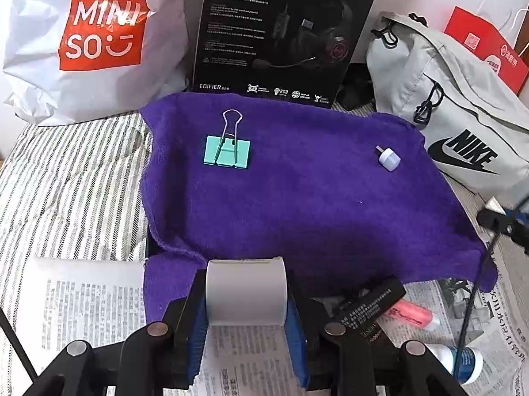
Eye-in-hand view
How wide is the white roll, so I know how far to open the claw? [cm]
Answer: 3.1 cm
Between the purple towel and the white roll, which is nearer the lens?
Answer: The white roll
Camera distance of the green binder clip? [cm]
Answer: 25.2 cm
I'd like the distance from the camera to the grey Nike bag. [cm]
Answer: 28.6 cm
